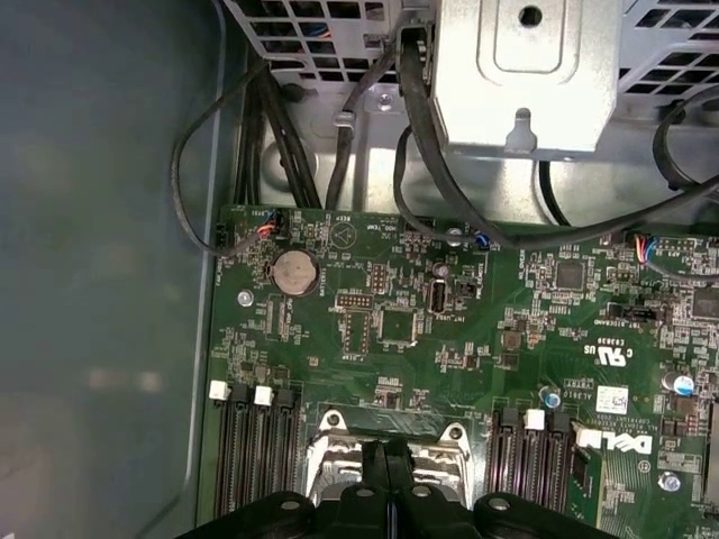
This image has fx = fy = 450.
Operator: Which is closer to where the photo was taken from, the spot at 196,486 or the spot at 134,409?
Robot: The spot at 134,409.
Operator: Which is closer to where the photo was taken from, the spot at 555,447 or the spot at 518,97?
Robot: The spot at 518,97.
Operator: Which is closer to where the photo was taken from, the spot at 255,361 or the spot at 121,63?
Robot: The spot at 121,63.
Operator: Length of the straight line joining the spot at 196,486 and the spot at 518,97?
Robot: About 21.3 centimetres.
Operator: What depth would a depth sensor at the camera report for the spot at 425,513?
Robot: About 9.4 centimetres.
